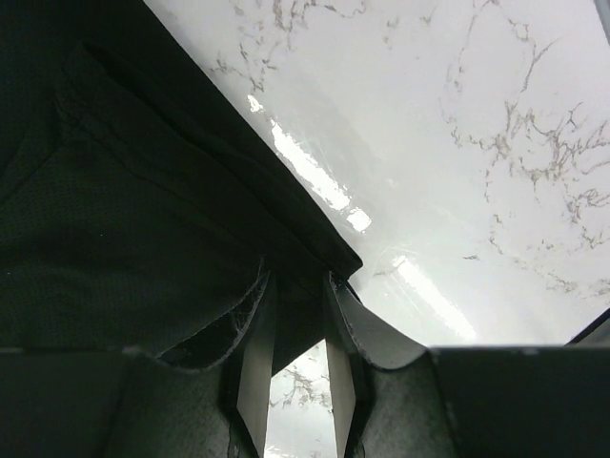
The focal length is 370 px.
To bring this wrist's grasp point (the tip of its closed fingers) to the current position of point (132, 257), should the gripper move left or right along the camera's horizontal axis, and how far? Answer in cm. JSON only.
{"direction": "left", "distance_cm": 6.1}

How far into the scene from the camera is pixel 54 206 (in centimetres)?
12.4

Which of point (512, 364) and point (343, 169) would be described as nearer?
point (512, 364)

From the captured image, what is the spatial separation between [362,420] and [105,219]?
0.111 m

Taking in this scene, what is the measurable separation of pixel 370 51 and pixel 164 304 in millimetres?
122

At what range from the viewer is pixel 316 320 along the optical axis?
0.163 meters

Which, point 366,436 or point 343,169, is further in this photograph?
point 343,169

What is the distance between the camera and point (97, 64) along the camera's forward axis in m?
0.111

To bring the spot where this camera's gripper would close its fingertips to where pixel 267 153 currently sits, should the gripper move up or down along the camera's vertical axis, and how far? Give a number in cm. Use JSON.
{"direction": "up", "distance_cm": 4.8}

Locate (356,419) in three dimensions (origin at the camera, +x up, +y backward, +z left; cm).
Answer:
(-3.4, -6.6, -1.0)

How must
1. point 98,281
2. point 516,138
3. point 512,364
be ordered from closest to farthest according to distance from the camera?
point 512,364
point 98,281
point 516,138

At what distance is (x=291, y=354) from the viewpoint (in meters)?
0.165

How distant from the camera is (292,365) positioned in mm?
175

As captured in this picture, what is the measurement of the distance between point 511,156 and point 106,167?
16.1 cm

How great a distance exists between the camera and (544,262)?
0.190 metres

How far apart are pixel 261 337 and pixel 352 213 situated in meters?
0.068

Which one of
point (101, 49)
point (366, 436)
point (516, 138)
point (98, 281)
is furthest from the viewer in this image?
point (516, 138)

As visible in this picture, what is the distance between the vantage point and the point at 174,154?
127 millimetres

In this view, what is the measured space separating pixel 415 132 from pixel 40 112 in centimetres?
12.9

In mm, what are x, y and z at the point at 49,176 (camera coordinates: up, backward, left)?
(17, -121, 83)

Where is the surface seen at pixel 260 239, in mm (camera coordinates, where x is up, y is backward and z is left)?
(-4, -147, 17)

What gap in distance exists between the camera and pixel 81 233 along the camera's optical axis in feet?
0.427

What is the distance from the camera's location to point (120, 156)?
124 millimetres

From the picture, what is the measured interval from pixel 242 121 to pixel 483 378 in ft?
0.370

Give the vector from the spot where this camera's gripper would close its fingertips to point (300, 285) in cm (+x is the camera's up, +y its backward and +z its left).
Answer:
(-0.3, -0.8, -0.1)

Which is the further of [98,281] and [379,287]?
[379,287]

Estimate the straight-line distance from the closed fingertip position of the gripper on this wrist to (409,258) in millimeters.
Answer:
54
